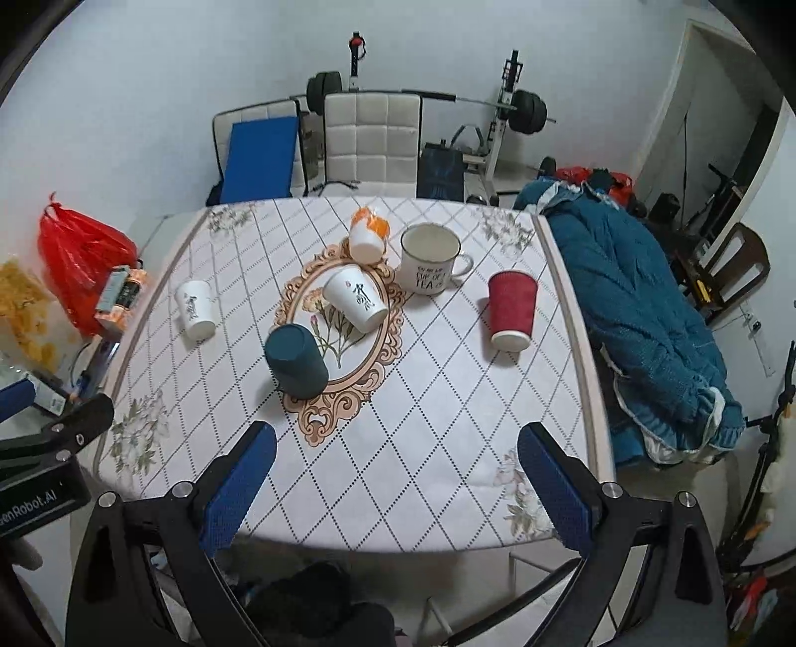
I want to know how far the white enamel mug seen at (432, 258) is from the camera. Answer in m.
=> 0.442 m.
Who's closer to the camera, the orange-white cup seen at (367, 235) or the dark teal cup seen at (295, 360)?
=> The dark teal cup.
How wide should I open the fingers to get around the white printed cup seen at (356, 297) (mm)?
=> 70 mm.
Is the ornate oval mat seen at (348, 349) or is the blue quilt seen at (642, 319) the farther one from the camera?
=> The blue quilt.
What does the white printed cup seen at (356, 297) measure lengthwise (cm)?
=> 10.3 cm.
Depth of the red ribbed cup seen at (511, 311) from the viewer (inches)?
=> 16.7 in.
